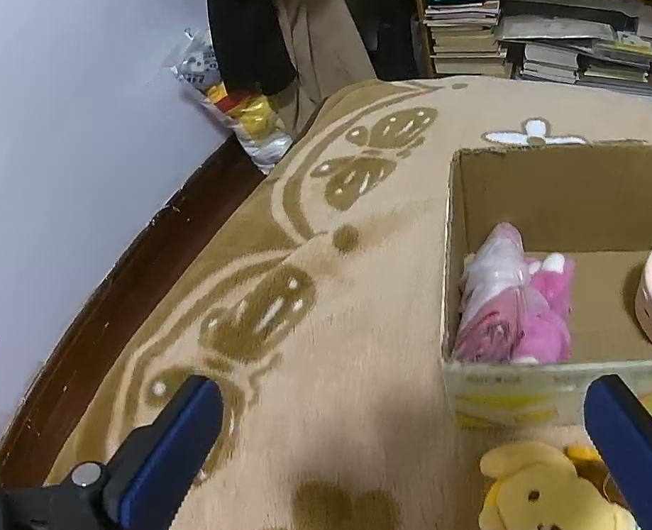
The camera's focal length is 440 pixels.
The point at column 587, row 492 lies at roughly 18.0 centimeters from the camera.
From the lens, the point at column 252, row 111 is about 112.7 centimeters away.
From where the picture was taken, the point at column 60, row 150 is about 89.9 centimeters away.
